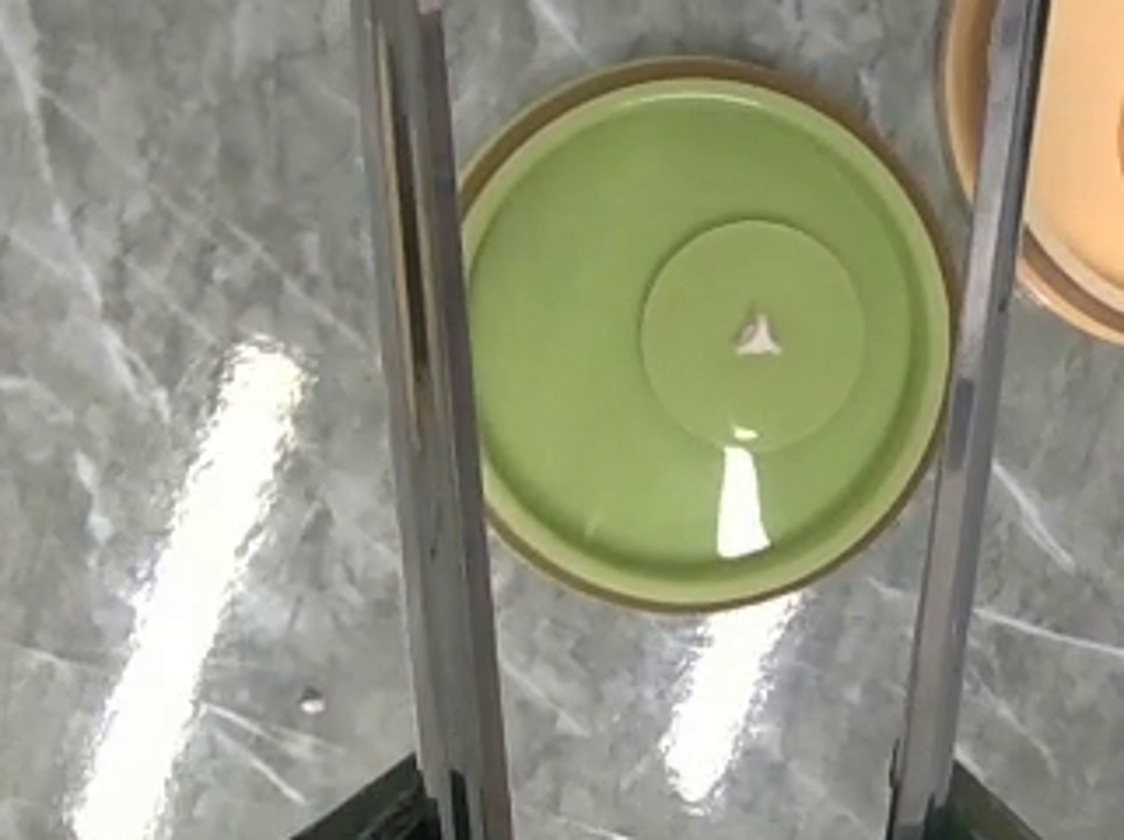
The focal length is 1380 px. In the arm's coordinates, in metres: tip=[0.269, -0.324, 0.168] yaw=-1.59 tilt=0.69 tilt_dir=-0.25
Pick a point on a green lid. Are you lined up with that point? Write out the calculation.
Green lid: at (702, 267)
Going straight down, the gripper lands at: (598, 541)
Gap right in the image ≈ 0.021 m
Gap up in the image ≈ 0.056 m
Image right, in the arm's axes = (cos(yaw), sin(yaw)) = (cos(-1.59), sin(-1.59)) = (-0.019, -1.000)
Image up, in the arm's axes = (-sin(yaw), cos(yaw)) = (1.000, -0.019)
Move = gap right * image right + gap up * image up = 0.021 * (-0.019, -1.000) + 0.056 * (1.000, -0.019) = (0.056, -0.022) m
Goal = tip + move = (0.269, -0.324) + (0.056, -0.022) = (0.325, -0.346) m
Length of the move = sqrt(0.056^2 + (-0.022)^2) = 0.060 m
Lined up (within 0.02 m)? 0.060 >= 0.02, so no
